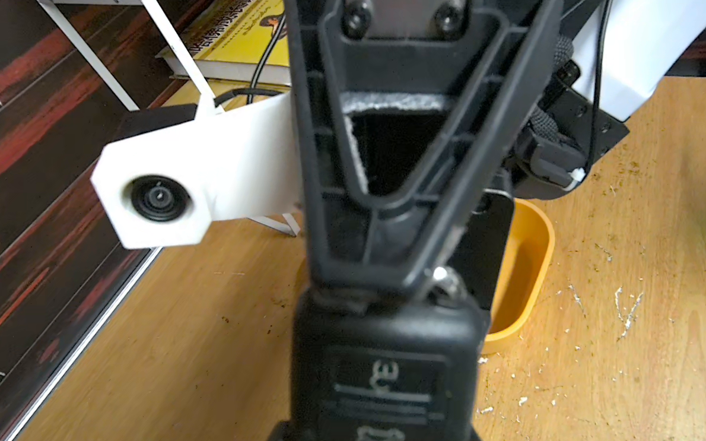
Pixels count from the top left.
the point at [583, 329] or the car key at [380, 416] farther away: the point at [583, 329]
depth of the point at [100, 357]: 54.7 cm
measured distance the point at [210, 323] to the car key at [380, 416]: 50.4 cm
